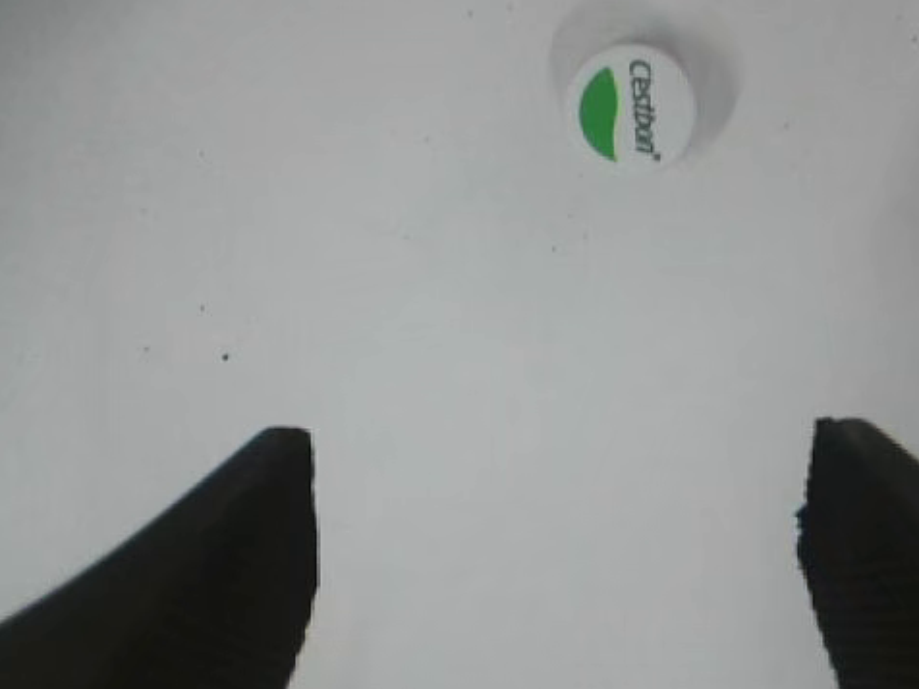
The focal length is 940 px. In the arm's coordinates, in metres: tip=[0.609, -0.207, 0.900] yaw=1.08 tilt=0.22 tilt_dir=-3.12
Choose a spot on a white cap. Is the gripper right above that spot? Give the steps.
White cap: pixel (630, 99)
Going straight down, the gripper lands at: (604, 293)
Gap right in the picture ≈ 0.006 m
Gap up in the picture ≈ 0.046 m
Picture right, in the arm's axes = (cos(yaw), sin(yaw)) = (cos(1.08), sin(1.08)) = (0.471, 0.882)
Picture up, in the arm's axes = (-sin(yaw), cos(yaw)) = (-0.882, 0.471)
Move = gap right × picture right + gap up × picture up = 0.006 × (0.471, 0.882) + 0.046 × (-0.882, 0.471) = (-0.038, 0.027) m
Target = tip + move = (0.609, -0.207) + (-0.038, 0.027) = (0.571, -0.180) m
Length of the move = √((-0.038)² + 0.027²) = 0.047 m
Lined up (within 0.02 m)? 0.047 ≥ 0.02, so no
